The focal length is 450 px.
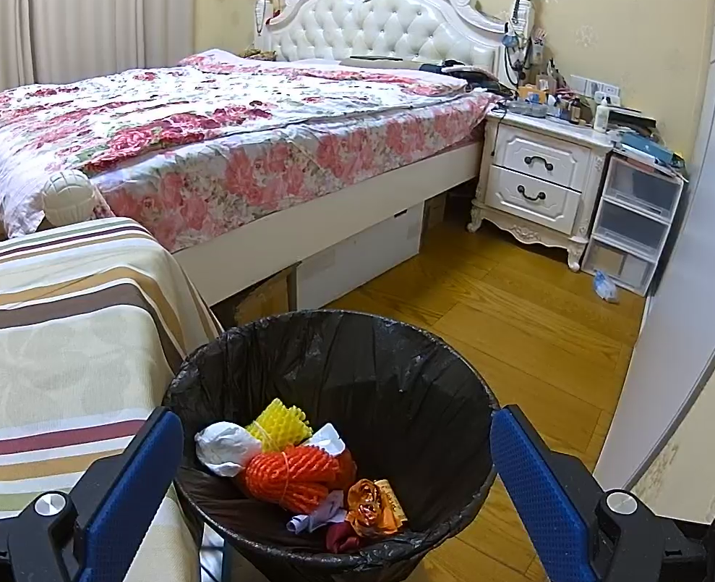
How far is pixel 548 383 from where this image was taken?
1171 mm

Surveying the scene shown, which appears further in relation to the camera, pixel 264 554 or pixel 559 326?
pixel 559 326

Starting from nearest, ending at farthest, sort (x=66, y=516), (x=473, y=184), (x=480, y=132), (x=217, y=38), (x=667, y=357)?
(x=66, y=516), (x=667, y=357), (x=480, y=132), (x=473, y=184), (x=217, y=38)

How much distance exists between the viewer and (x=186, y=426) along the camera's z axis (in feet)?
1.118

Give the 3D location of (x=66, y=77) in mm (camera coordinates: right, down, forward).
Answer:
(-1896, -1417, 2230)

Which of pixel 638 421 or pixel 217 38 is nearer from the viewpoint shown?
pixel 638 421

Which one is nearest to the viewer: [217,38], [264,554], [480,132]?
[264,554]

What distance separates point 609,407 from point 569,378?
15.5 cm

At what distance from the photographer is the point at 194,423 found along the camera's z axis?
0.357 m

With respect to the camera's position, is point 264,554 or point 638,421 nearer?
point 264,554

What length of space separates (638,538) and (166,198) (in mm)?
858

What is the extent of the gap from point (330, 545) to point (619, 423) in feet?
2.796

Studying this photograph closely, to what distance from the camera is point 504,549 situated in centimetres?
75.1

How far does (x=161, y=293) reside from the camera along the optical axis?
0.392m

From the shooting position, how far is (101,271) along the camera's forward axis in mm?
359

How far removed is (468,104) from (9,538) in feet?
5.857

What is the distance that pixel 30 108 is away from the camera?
4.401 feet

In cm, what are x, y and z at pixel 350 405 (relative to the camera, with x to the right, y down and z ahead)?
(-0.6, 11.3, 43.0)

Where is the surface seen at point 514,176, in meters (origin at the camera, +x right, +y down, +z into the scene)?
(0.653, -0.471, 1.730)

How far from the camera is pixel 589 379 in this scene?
46.43 inches

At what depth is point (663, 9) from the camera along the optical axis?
133.4 centimetres

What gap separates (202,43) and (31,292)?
3369 mm

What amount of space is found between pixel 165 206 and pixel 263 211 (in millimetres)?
265
